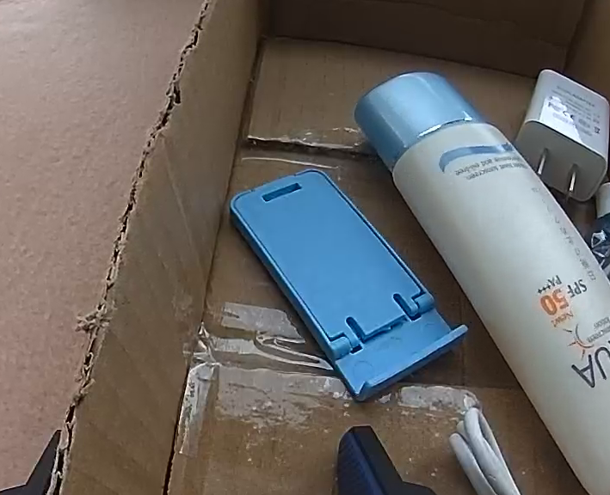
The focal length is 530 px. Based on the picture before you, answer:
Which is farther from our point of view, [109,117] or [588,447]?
[109,117]

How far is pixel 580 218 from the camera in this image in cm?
18.1

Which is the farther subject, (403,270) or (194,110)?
(403,270)

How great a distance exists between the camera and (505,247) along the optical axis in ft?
0.446

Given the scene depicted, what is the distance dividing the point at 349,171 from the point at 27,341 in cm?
12.0

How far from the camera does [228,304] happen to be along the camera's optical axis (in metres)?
0.148

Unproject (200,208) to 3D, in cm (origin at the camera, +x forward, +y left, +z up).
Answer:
(13.7, 2.7, 1.0)

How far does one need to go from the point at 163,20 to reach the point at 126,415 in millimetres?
224

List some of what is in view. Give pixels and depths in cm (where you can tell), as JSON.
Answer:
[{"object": "white sunscreen bottle", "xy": [524, 274], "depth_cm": 13.1}, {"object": "white charger plug", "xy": [567, 132], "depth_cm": 17.2}, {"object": "open cardboard box", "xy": [137, 214], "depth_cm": 9.2}, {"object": "blue phone stand", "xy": [335, 274], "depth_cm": 15.1}, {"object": "white cable", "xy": [498, 489]}]

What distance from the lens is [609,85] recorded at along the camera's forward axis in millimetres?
200

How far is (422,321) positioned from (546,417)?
0.044m

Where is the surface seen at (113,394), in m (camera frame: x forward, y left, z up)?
(0.081, 0.032, -0.024)

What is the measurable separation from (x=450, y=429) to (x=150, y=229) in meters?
0.093

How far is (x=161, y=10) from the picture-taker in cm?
25.6

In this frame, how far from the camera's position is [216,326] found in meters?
0.143

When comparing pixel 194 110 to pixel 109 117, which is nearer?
pixel 194 110

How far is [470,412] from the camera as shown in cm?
12.0

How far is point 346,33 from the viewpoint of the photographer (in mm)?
232
